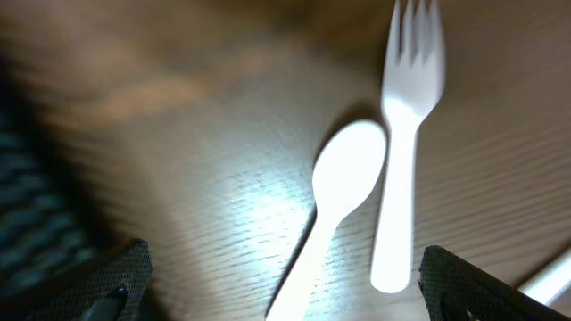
lateral correction for the fork ... right
hand move to the white spoon at (351,156) ... right: 3.6cm; up: 1.0cm; forward: 6.6cm
forward gap from the jaw tips along the gripper's pointing direction to the fork ... 7.2cm
the fork vertical offset from gripper line, gripper frame ... up: 4.8cm
